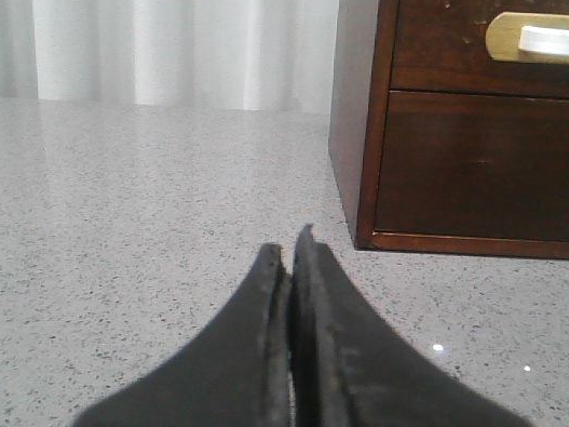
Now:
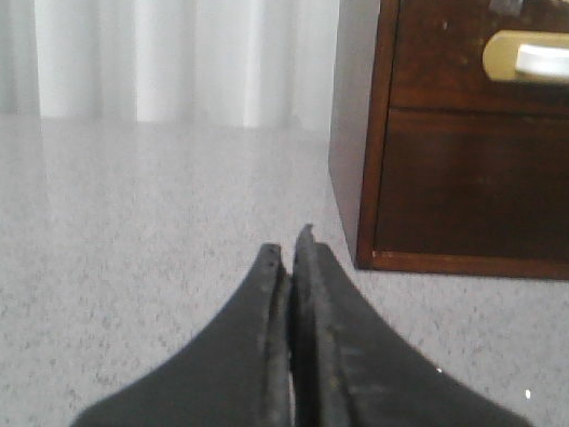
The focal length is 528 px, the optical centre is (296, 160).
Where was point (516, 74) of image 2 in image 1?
[519, 54]
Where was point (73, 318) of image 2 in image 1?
[73, 295]
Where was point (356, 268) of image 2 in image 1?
[356, 248]
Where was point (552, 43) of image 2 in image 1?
[555, 23]
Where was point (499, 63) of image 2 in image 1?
[502, 43]
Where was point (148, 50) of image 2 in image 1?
[147, 32]
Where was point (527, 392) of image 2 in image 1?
[526, 368]
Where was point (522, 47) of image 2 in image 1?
[525, 26]
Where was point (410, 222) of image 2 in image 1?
[410, 202]
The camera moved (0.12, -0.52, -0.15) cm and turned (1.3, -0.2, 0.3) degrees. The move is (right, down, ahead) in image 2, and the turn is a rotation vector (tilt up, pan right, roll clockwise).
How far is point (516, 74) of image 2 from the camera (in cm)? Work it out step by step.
In image 1: (519, 54)
Lens distortion: small
Corrected for the turn = (519, 54) rotated by (-1.3, 0.2, -0.3) degrees = (520, 65)
Disparity in y = 65 − 74 = -9 px, too small to triangulate
Depth by eye ≈ 33.6 cm
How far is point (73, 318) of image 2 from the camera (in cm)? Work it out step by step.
In image 1: (73, 295)
Lens distortion: small
Corrected for the turn = (73, 295) rotated by (-1.3, 0.2, -0.3) degrees = (75, 309)
Disparity in y = 309 − 318 = -9 px, too small to triangulate
Depth by eye ≈ 30.4 cm
